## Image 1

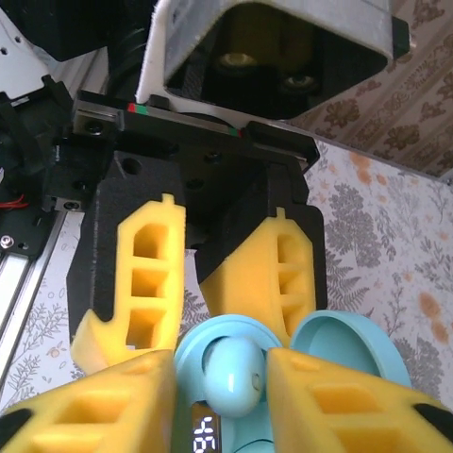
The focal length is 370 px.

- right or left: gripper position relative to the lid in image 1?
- left
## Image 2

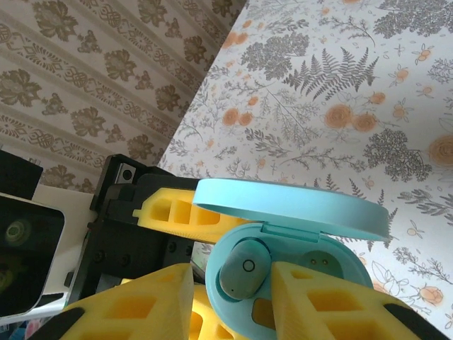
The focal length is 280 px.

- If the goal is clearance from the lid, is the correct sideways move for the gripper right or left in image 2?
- left
